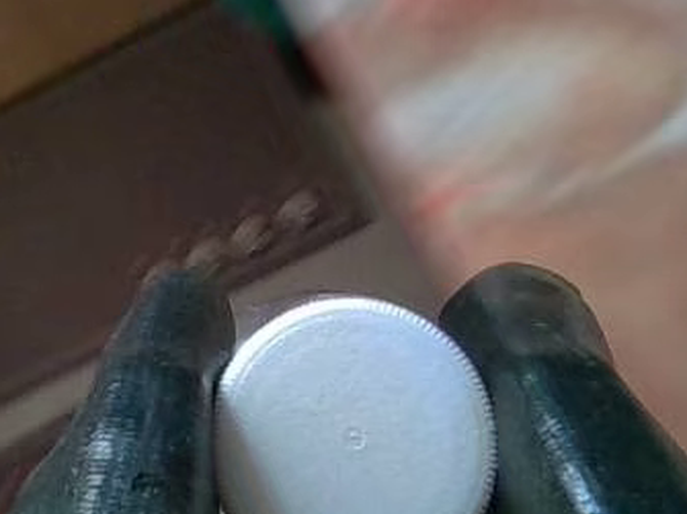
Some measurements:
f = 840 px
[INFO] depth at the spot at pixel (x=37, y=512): 6 cm
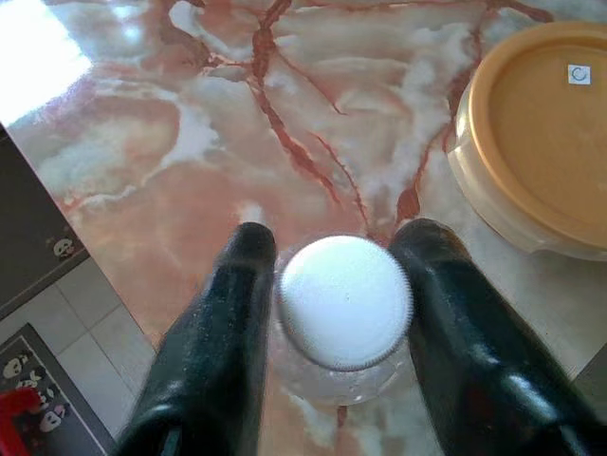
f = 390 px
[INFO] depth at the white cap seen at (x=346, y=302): 8 cm
